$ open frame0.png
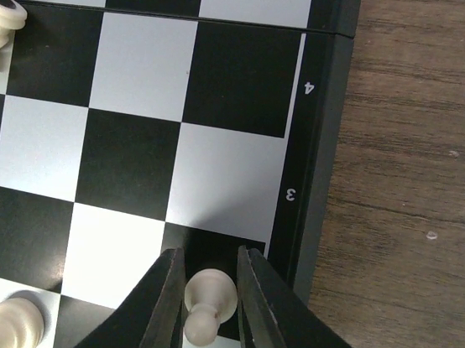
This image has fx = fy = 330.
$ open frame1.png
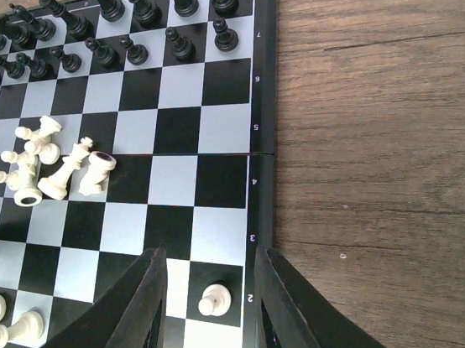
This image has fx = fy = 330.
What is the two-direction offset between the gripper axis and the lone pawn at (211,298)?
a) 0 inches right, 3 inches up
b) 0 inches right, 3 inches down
b
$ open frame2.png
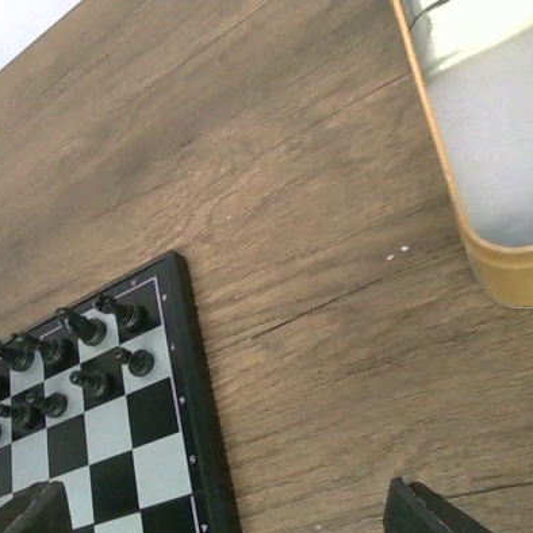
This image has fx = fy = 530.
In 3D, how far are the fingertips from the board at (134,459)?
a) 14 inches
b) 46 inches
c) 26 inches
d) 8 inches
d
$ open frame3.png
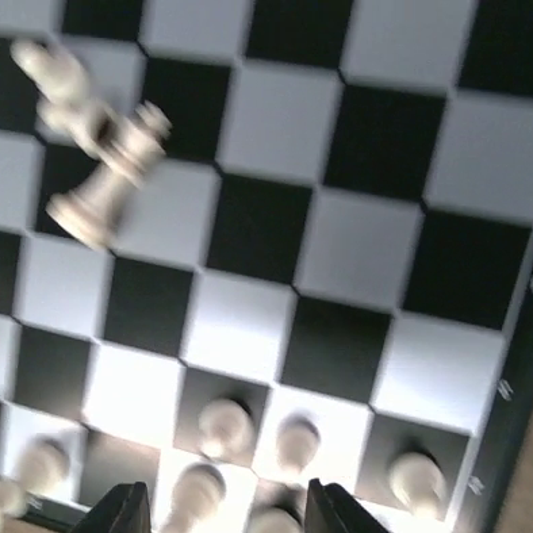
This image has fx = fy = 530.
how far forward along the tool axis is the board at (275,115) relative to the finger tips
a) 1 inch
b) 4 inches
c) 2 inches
b
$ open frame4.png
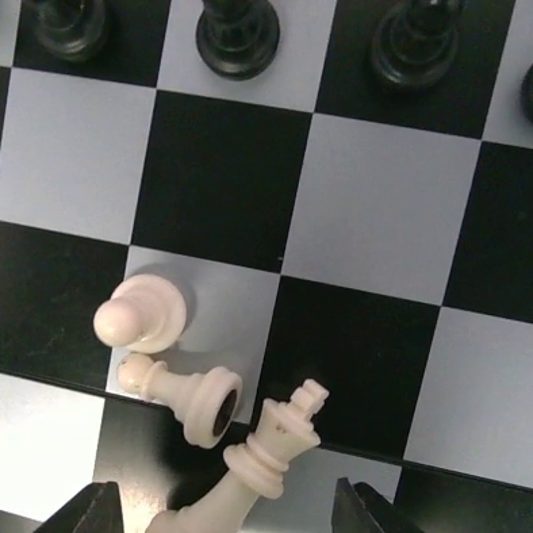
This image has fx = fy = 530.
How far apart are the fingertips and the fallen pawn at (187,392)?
1 inch
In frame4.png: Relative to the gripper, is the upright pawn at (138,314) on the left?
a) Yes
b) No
a
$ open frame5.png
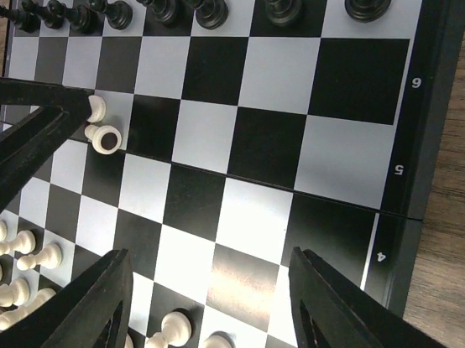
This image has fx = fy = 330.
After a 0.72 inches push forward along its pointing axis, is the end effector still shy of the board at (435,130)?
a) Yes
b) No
a
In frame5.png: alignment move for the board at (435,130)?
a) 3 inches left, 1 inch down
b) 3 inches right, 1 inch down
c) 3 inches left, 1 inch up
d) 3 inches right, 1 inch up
d
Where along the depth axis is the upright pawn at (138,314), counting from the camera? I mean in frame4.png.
4 inches
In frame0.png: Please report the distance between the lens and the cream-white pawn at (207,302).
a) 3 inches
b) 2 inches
a
